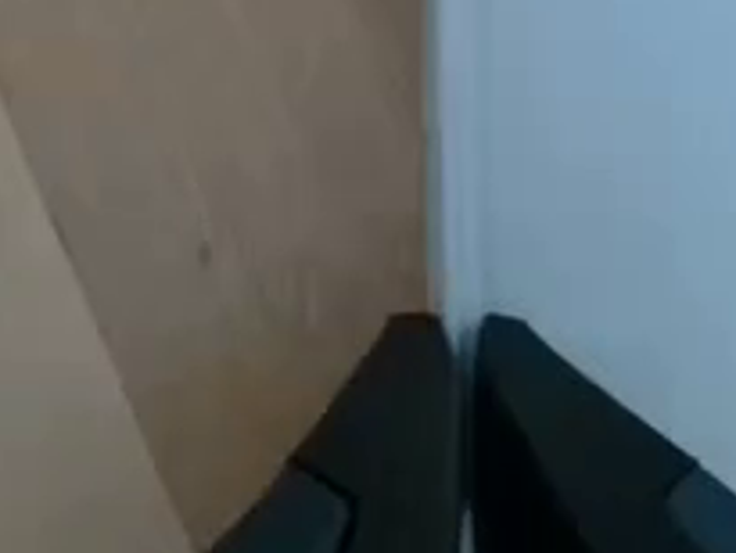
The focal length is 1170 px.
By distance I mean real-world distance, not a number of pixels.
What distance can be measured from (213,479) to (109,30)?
0.06 meters

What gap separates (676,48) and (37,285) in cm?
7.8

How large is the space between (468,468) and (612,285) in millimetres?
39

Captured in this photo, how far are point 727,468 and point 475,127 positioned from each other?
4.3cm

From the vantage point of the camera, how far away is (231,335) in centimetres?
13.7

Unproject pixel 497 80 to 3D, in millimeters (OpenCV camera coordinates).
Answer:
(14, -21, 125)

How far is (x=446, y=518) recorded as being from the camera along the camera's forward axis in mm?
71

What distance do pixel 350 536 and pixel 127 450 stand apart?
76 mm

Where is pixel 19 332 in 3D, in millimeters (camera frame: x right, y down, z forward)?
(-42, 7, 140)

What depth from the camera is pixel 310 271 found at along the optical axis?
137mm

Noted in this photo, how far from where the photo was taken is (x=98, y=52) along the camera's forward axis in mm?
140

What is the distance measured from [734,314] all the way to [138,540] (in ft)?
0.23

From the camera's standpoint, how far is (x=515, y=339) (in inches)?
3.89

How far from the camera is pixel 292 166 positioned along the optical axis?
0.14 m

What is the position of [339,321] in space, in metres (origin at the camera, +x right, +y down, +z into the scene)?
(-0.003, 0.005, 0.136)

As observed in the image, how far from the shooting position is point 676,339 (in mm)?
123

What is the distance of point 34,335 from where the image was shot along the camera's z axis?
14.0cm

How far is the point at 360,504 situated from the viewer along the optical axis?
71mm
